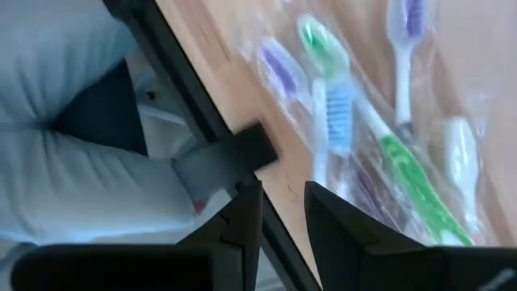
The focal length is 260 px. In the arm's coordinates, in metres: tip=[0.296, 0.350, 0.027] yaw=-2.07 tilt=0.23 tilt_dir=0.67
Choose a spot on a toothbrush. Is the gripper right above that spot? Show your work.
Toothbrush: pixel (446, 229)
Going straight down, the gripper lands at: (290, 163)
Gap right in the picture ≈ 0.075 m
Gap up in the picture ≈ -0.023 m
Picture right, in the arm's axes = (cos(yaw), sin(yaw)) = (cos(-2.07), sin(-2.07)) = (-0.479, -0.878)
Picture up, in the arm's axes = (-sin(yaw), cos(yaw)) = (0.878, -0.479)
Move = gap right × picture right + gap up × picture up = 0.075 × (-0.479, -0.878) + (-0.023) × (0.878, -0.479) = (-0.056, -0.055) m
Target = tip + move = (0.296, 0.350) + (-0.056, -0.055) = (0.240, 0.295) m
Distance to move = √((-0.056)² + (-0.055)²) = 0.078 m
Lined up (within 0.02 m)? 0.078 ≥ 0.02, so no
